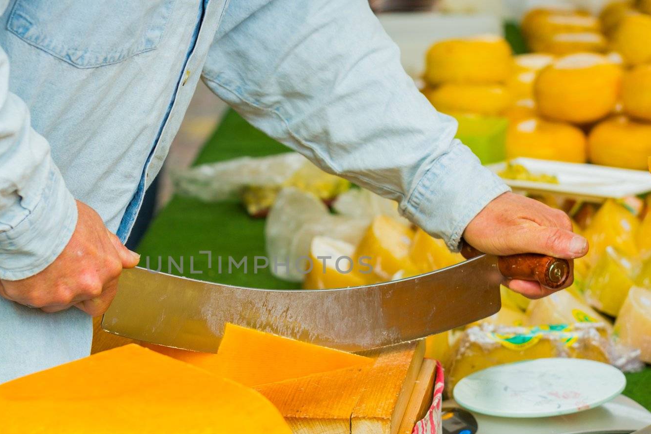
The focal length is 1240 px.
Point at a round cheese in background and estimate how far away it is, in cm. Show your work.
Position in the image: (578, 88)
Opposite edges: (536, 99), (621, 76)
Span in the image = sqrt((621 - 536)^2 + (99 - 76)^2) = 88 px
True span ≈ 12.4 cm
Depth = focal length * true span / span in the image = 1240 * 12.4 / 88 = 174.7 cm
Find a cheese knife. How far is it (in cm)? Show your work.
Position in the image: (322, 309)
Opposite edges: (102, 322), (564, 284)
Span in the image = sqrt((564 - 102)^2 + (322 - 284)^2) = 464 px
True span ≈ 41.3 cm
Depth = focal length * true span / span in the image = 1240 * 41.3 / 464 = 110.4 cm
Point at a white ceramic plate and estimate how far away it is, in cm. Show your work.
Position in the image: (539, 387)
Opposite edges: (454, 393), (626, 381)
Span in the image = sqrt((626 - 454)^2 + (393 - 381)^2) = 172 px
True span ≈ 16.7 cm
Depth = focal length * true span / span in the image = 1240 * 16.7 / 172 = 120.4 cm
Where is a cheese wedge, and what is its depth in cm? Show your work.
Position in the image: (265, 356)
Opposite edges: (148, 346), (371, 361)
Span in the image = sqrt((371 - 148)^2 + (361 - 346)^2) = 224 px
True span ≈ 19.5 cm
Depth = focal length * true span / span in the image = 1240 * 19.5 / 224 = 107.9 cm
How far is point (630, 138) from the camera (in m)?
1.717
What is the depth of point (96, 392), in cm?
83.3
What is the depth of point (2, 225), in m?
0.873
